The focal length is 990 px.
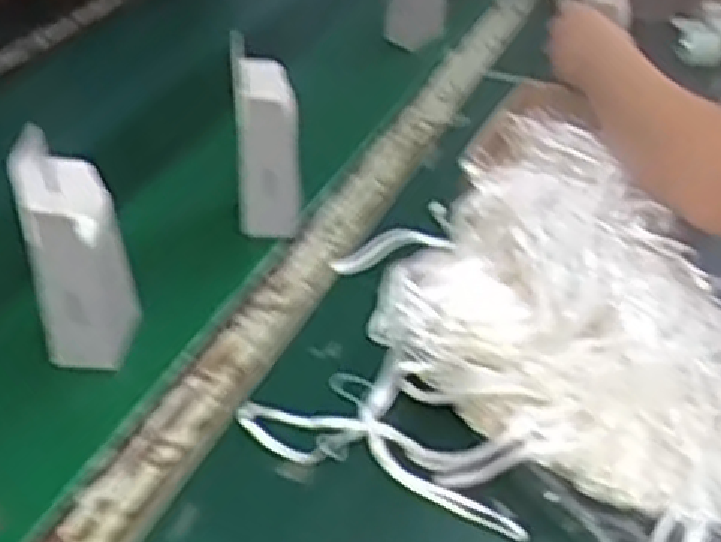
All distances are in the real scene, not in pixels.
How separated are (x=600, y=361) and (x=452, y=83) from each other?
1.596 feet

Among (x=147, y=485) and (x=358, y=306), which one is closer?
(x=147, y=485)

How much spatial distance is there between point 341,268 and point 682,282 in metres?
0.26

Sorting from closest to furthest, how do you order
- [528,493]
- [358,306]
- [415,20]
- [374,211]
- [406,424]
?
1. [528,493]
2. [406,424]
3. [358,306]
4. [374,211]
5. [415,20]

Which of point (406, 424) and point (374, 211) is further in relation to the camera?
point (374, 211)

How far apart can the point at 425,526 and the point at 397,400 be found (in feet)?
0.29

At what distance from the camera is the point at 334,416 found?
0.64m

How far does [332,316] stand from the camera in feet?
2.42

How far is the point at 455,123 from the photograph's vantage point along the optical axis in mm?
944

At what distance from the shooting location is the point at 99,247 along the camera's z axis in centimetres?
64.7

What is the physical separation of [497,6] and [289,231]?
509mm

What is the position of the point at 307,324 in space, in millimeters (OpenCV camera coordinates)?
(-38, 39, 732)

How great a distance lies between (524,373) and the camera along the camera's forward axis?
60.6cm

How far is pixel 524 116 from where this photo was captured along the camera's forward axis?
852 millimetres

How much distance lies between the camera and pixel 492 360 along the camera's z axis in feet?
2.02

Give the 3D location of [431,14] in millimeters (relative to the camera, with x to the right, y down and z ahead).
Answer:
(77, -279, 1066)

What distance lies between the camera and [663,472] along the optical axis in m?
0.55

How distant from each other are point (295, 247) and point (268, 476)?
222mm

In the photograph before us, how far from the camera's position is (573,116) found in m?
0.87

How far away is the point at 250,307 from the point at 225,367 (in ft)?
0.21

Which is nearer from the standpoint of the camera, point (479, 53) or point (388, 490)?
point (388, 490)

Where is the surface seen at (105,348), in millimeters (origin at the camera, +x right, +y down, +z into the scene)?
(-170, 51, 684)

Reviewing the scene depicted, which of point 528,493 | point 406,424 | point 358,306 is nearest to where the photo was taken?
point 528,493
